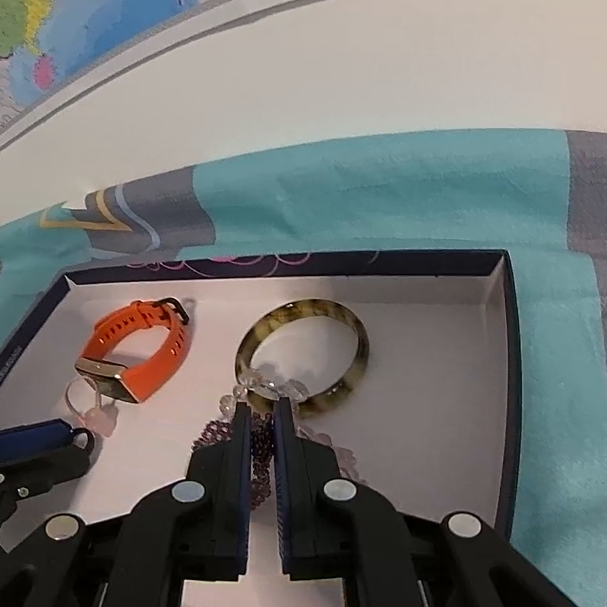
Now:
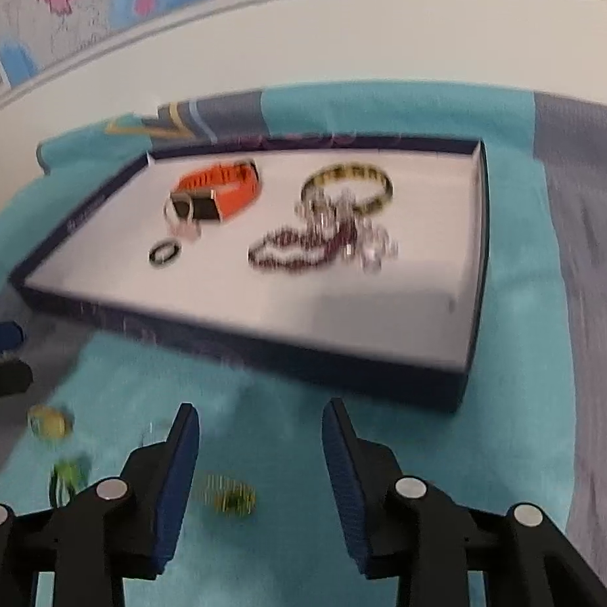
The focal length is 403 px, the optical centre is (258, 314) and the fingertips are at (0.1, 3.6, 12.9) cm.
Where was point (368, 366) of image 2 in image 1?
out of view
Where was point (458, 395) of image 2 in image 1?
out of view
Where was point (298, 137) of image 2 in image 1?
[231, 256]
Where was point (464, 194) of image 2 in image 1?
[480, 344]
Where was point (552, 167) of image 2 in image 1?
[605, 266]
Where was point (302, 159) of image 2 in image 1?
[241, 292]
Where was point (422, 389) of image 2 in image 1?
out of view
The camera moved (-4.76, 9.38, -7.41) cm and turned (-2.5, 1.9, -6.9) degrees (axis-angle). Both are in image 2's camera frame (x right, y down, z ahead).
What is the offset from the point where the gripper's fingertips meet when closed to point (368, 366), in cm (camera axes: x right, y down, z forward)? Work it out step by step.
In image 1: out of view, so can't triangulate
Depth by eye ≈ 13.7 cm
Right of the camera ≈ 3.9 cm
Down from the camera ≈ 1.8 cm
From the fingertips = (right, down, depth) − fingertips = (3.9, 1.8, 13.7) − (0.1, 3.6, 12.9) = (3.8, -1.8, 0.8) cm
Between the fingers? maybe
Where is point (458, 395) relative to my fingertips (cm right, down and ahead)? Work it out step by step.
In image 1: out of view, so can't triangulate
Depth by eye ≈ 12.7 cm
Right of the camera ≈ 7.0 cm
Down from the camera ≈ 2.8 cm
From the fingertips = (right, down, depth) − fingertips = (7.0, 2.8, 12.7) − (0.1, 3.6, 12.9) = (6.9, -0.8, -0.2) cm
Between the fingers? no
